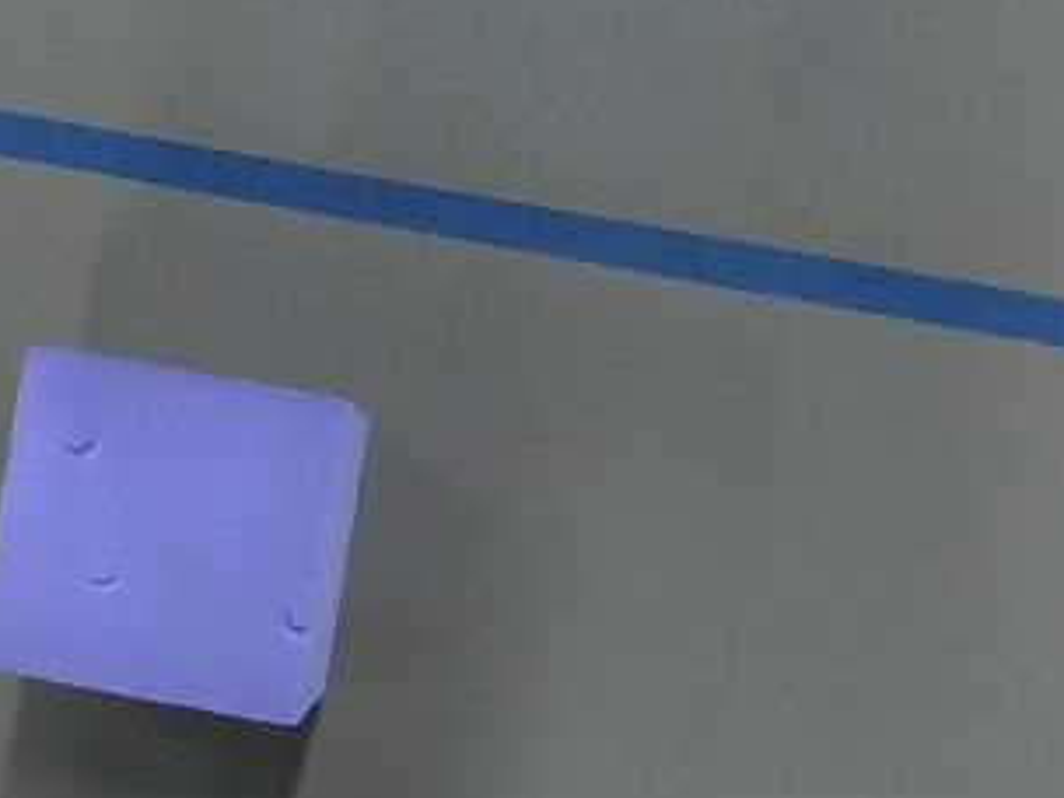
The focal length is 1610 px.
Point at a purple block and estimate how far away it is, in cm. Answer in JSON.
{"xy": [173, 502], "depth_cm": 29.3}
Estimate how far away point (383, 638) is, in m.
0.349
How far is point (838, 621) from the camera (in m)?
0.340
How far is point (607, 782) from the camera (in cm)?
34.4
